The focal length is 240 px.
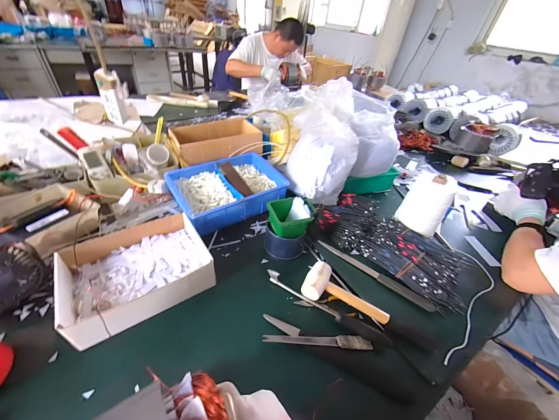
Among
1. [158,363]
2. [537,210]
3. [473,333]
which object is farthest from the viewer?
[537,210]

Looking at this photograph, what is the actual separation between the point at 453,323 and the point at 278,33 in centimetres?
197.8

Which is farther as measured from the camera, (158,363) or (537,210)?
(537,210)

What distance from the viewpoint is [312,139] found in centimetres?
69.7

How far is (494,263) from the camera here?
0.632 metres

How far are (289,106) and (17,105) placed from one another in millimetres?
851

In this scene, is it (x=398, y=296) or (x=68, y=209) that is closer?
(x=398, y=296)

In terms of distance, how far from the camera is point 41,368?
14.64 inches

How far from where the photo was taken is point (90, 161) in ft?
2.233

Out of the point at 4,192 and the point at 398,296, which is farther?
the point at 4,192

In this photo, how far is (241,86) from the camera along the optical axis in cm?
206.9

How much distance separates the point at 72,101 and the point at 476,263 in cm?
177.4

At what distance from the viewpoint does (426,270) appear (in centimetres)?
56.6

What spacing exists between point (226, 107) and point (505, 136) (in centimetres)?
154.9

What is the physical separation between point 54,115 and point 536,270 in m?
1.411

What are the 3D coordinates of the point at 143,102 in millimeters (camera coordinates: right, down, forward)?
(-762, -602, 1339)

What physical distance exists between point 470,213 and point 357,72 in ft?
6.195

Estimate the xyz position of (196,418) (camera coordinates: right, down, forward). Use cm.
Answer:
(-7.2, 18.1, 20.8)

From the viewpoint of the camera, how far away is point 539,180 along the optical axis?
0.645 meters

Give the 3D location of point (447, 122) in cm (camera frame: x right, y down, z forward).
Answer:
(103.1, -53.4, 146.9)

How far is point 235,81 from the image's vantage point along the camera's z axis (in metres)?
2.127

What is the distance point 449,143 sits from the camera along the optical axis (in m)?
1.443

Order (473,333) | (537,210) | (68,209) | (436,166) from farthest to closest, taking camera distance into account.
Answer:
(436,166) → (537,210) → (68,209) → (473,333)
